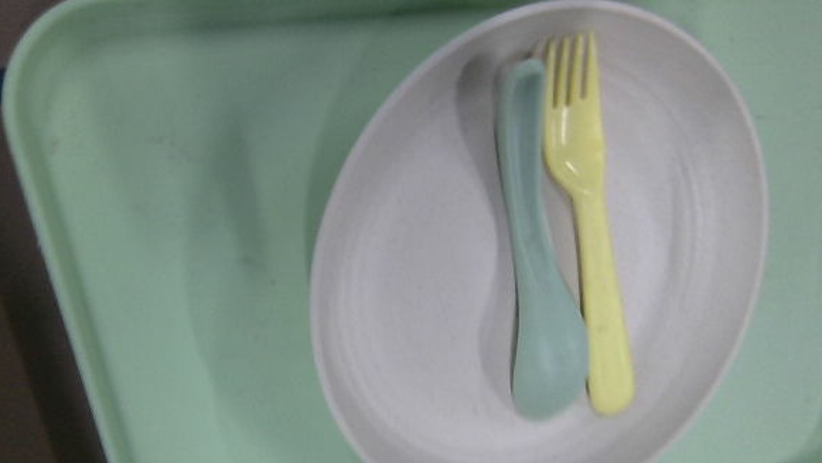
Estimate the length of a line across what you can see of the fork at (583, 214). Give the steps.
Real size: about 15.6 cm
Opposite edges: (563, 39), (606, 414)
Size in pixels = sqrt((606 - 563)^2 + (414 - 39)^2) = 377 px
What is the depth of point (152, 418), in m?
0.22
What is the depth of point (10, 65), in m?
0.18
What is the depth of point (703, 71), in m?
0.25
